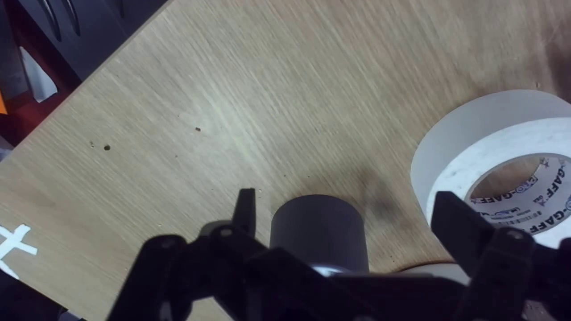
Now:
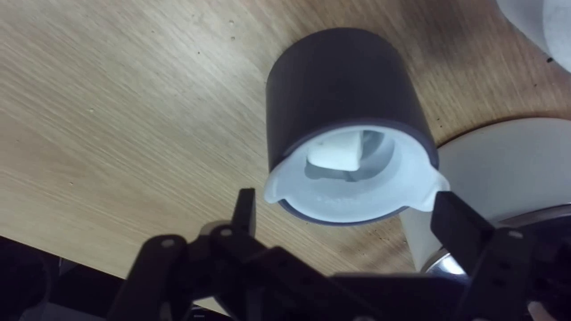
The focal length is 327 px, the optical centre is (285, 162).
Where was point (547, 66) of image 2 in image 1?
hidden
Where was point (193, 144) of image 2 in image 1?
hidden
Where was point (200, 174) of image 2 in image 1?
hidden
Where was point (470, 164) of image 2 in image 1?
hidden
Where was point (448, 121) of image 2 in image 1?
[398, 258]
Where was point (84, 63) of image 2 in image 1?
[164, 200]
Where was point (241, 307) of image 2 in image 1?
on the gripper
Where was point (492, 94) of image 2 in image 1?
[425, 246]
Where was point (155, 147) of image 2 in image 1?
hidden
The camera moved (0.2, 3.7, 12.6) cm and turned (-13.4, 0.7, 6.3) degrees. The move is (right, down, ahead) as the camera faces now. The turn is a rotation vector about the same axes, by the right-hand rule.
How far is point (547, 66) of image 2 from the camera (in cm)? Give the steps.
In image 1: hidden, so can't triangulate
Depth by eye ≈ 21.5 cm
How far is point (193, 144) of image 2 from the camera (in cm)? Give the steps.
In image 1: hidden, so can't triangulate
Depth by eye ≈ 26.5 cm
